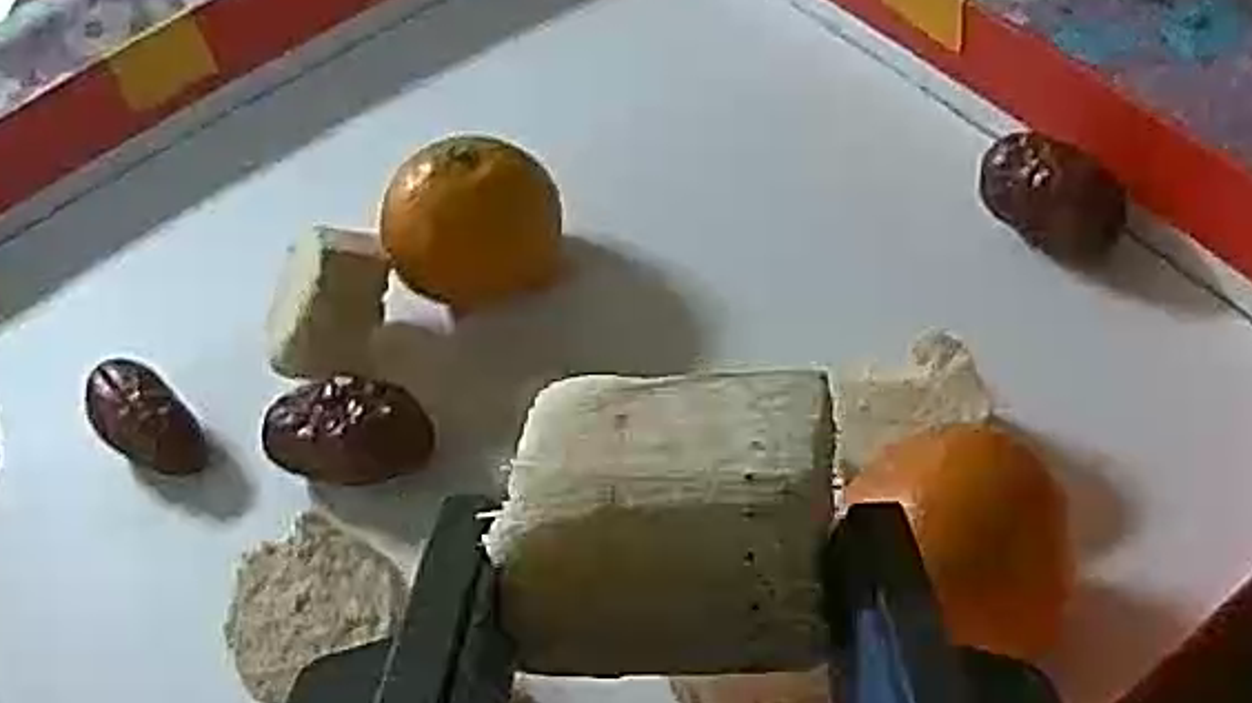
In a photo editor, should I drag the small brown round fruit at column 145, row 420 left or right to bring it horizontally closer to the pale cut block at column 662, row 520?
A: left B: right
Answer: B
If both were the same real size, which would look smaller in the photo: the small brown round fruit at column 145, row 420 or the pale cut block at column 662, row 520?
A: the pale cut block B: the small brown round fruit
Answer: B
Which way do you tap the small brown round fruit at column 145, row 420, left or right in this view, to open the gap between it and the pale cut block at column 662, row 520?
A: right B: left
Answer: B
